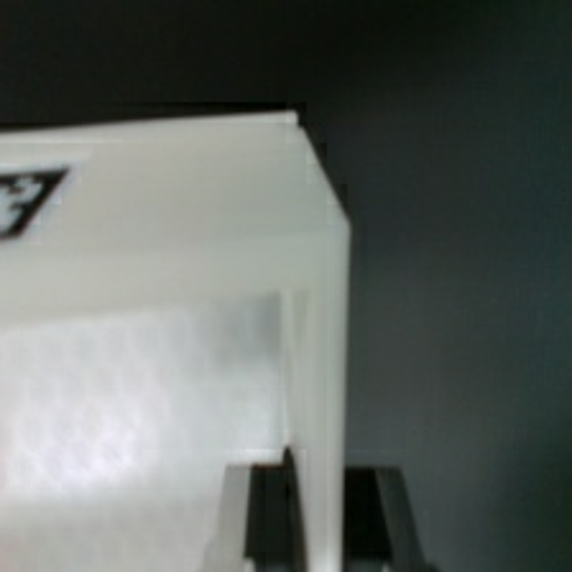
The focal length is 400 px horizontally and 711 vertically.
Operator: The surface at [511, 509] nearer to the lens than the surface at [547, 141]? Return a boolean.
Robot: false
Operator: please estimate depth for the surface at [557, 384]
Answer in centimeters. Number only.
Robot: 14.3
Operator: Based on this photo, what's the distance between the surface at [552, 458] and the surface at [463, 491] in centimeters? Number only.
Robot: 3.5
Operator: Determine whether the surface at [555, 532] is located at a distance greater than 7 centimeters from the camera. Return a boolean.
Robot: true
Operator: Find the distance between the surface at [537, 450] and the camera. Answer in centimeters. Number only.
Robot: 14.8
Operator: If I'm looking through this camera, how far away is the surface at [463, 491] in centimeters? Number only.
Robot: 14.7
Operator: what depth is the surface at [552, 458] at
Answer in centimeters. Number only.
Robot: 15.0
